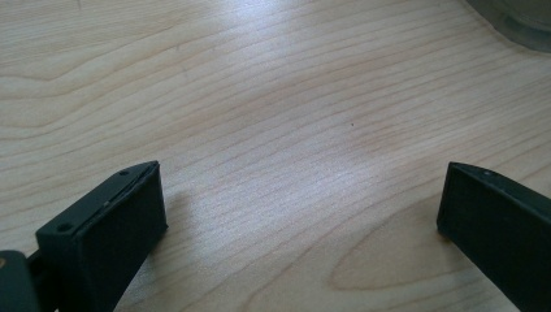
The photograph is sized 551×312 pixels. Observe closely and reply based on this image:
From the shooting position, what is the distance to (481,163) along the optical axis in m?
0.106

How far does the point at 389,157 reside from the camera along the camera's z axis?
107mm

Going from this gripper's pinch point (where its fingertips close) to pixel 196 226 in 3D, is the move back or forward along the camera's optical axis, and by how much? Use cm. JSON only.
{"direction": "back", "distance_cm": 1.8}

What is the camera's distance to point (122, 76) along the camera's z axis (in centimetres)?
12.4

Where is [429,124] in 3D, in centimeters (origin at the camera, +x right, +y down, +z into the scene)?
(6.2, -1.3, 11.4)

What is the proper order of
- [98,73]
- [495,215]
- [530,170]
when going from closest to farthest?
[495,215]
[530,170]
[98,73]

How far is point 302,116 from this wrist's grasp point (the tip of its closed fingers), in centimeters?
2.4

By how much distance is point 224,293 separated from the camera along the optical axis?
87 millimetres

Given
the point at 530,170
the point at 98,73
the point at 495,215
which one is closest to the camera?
the point at 495,215

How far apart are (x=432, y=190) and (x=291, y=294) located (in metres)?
0.062

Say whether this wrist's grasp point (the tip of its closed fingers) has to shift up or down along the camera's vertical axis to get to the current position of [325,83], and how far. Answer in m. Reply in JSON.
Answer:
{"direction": "up", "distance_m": 0.039}

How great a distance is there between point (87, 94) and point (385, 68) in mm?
131

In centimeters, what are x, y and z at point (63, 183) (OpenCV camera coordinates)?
(-7.7, 1.0, 10.2)

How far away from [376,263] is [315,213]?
0.025 metres

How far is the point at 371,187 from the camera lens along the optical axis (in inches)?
4.01

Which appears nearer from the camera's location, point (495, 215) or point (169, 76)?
point (495, 215)

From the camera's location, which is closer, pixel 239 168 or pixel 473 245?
pixel 473 245

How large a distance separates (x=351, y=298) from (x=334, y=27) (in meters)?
0.118

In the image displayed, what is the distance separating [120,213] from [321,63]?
101 millimetres

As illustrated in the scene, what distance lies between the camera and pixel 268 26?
13.8 centimetres

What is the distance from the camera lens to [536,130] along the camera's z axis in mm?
112

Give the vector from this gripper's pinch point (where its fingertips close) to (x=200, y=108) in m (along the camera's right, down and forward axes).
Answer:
(-0.041, -0.027, 0.003)

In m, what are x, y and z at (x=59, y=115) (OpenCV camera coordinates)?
(-0.089, -0.017, 0.115)

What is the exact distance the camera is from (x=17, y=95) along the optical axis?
119mm

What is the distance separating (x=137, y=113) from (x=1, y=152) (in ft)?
0.168

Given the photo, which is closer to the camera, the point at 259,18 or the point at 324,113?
the point at 324,113

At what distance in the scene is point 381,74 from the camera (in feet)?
0.409
